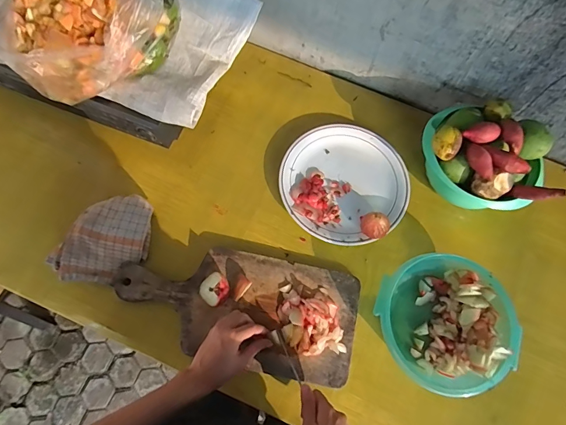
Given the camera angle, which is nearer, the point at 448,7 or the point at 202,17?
the point at 448,7

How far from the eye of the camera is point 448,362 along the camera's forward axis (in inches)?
21.67

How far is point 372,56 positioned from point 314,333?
49.2 centimetres

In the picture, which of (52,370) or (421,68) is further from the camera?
(52,370)

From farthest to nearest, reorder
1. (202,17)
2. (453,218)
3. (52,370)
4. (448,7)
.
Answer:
(52,370), (453,218), (202,17), (448,7)

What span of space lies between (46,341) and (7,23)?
1.066 metres

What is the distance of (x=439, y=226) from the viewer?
2.173 ft

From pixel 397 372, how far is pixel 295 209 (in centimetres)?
30.0

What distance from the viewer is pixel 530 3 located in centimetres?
48.0

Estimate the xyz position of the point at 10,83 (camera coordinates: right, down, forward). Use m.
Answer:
(-0.464, -0.220, 0.633)

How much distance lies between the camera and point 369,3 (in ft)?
1.890

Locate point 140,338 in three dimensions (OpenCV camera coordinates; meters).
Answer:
(-0.219, 0.195, 0.572)

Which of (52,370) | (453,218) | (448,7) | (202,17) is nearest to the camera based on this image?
(448,7)

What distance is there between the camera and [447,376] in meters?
0.546

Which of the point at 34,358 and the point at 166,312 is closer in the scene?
the point at 166,312

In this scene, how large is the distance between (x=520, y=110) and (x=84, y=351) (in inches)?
54.98

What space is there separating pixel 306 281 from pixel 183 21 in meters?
0.467

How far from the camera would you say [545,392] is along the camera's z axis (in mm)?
561

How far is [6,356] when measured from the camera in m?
1.242

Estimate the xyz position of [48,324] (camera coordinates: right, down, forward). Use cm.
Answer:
(-79.1, 37.7, 125.5)

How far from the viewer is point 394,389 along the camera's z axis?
0.558 meters

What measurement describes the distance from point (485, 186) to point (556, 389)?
0.329 meters

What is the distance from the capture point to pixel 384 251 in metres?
0.618
